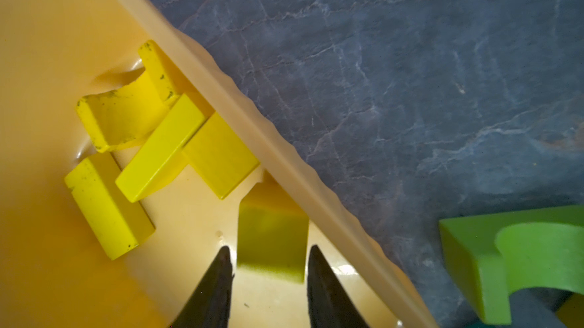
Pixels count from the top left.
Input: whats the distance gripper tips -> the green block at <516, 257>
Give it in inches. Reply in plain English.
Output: Right now, the green block at <516, 257> is 4.2 inches from the gripper tips.
